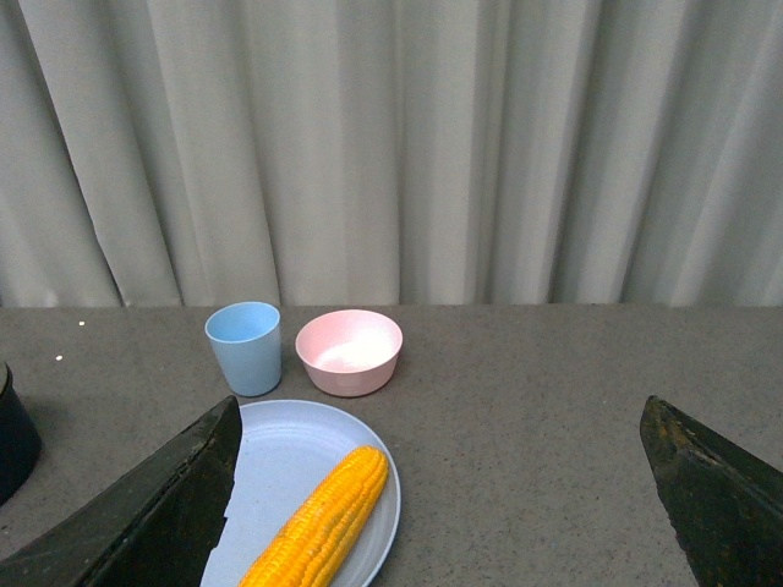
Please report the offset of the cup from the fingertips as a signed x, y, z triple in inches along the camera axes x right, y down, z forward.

[-6.3, 1.1, 15.7]

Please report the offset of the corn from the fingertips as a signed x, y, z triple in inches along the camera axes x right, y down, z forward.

[-2.3, 5.4, 9.8]

